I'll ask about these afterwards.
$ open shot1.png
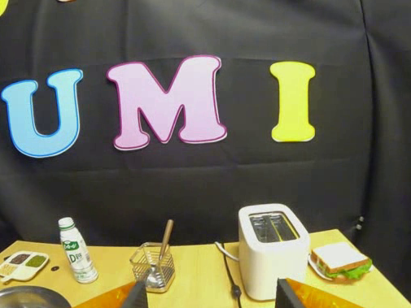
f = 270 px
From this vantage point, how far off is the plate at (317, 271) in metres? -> 0.506 metres
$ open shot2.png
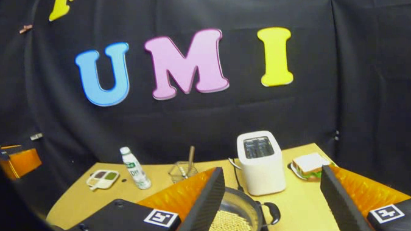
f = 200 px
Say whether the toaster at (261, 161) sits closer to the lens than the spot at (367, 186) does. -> No
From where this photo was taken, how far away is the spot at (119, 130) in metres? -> 0.986 metres
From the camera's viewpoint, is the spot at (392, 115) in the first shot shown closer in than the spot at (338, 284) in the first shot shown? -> No
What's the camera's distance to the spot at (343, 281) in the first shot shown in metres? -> 0.454 metres
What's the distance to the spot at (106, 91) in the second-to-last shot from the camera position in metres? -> 0.799 metres
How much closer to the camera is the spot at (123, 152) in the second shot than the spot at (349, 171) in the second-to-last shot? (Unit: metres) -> 0.218 metres
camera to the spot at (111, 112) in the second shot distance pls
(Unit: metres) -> 0.959 metres
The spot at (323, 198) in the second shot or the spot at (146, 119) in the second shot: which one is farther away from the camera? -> The spot at (146, 119) in the second shot
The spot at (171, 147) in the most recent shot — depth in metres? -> 1.000 metres
